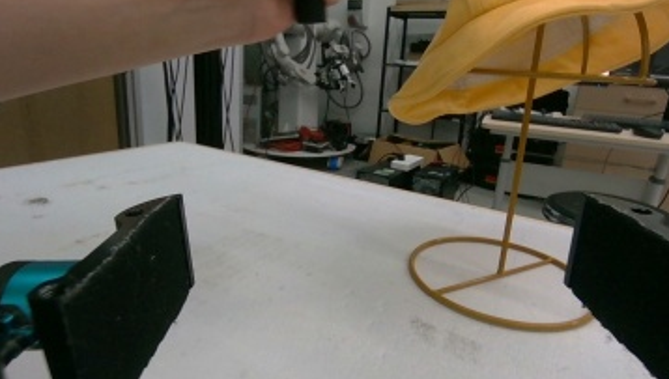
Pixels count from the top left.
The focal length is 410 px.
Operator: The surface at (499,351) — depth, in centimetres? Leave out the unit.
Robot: 27.0
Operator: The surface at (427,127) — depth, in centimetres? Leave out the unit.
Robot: 337.3
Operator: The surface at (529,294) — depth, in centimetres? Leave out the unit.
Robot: 34.2
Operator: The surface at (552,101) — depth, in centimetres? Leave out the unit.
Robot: 242.1
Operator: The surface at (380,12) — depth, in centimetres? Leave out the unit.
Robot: 341.8
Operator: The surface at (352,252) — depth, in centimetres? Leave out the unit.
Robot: 40.0
